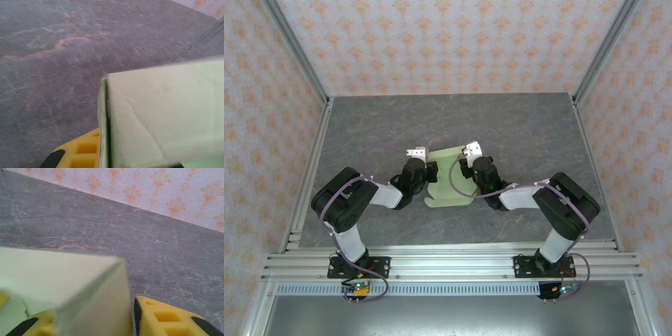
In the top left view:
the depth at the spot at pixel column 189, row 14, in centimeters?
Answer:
Approximately 46.7 cm
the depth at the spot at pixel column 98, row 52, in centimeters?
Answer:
Approximately 19.6 cm
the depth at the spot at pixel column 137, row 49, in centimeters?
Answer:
Approximately 23.7 cm
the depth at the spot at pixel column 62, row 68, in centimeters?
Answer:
Approximately 15.9 cm
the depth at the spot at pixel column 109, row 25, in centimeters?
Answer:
Approximately 24.2 cm
